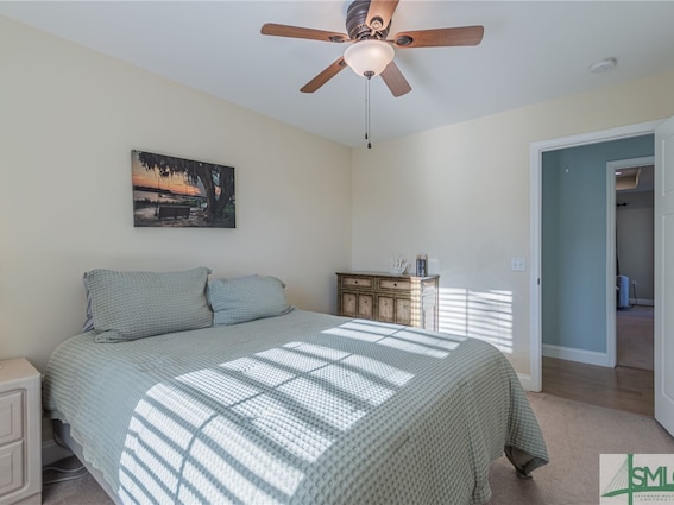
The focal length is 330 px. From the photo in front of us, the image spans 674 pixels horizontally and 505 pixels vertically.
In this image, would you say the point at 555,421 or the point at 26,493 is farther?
the point at 555,421

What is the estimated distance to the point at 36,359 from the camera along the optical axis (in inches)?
79.8

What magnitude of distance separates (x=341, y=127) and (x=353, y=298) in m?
1.87

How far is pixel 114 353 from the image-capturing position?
1.68 m

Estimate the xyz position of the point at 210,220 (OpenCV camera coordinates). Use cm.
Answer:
(-106, -27, 283)

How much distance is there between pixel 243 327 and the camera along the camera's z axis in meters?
2.27

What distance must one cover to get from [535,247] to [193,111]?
3.16m

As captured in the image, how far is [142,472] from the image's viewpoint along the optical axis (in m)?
1.12

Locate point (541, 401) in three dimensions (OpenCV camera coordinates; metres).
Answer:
(1.71, 1.24, 2.78)

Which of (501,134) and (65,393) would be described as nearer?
(65,393)

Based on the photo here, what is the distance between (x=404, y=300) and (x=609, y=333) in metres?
2.29

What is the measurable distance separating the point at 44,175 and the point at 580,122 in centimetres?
395

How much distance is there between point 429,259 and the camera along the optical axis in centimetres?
366

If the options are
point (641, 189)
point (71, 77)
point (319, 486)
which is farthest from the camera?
point (641, 189)

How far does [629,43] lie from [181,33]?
2.80 m

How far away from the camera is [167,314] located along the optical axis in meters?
2.10

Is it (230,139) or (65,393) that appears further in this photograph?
(230,139)

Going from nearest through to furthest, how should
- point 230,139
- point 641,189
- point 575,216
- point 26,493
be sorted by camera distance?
point 26,493 < point 230,139 < point 575,216 < point 641,189

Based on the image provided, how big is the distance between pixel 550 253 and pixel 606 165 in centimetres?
109

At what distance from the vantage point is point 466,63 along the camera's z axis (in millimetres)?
2317

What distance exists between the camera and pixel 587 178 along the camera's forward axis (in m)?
3.72

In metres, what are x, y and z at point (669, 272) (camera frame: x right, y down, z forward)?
(2.28, 0.14, 2.27)

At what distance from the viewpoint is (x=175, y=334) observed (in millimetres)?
2059
